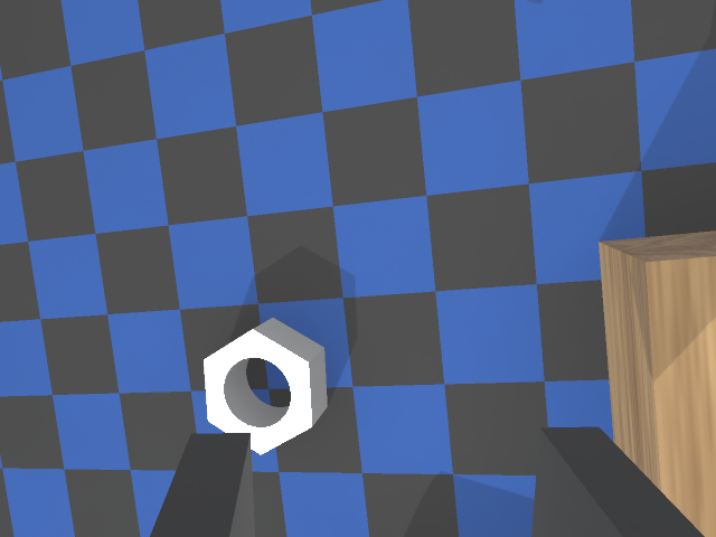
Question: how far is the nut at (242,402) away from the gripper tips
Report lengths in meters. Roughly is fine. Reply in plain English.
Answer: The straight-line distance between the gripper tips and the nut at (242,402) is 0.07 metres.

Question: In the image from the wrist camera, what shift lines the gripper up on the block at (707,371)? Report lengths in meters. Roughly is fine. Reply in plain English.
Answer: To point right at the block at (707,371), I need to shift 0.05 metres right and 0.01 metres up.

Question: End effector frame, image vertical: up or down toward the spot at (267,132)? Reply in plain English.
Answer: In the wrist camera image, pointing straight at the spot at (267,132) requires the gripper to move up.

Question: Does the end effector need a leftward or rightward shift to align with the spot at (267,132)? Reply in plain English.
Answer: To center on the spot at (267,132), the arm must translate left.

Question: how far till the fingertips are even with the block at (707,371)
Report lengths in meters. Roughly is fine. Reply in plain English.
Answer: The axial distance from the jaws to the block at (707,371) is 0.01 metres.

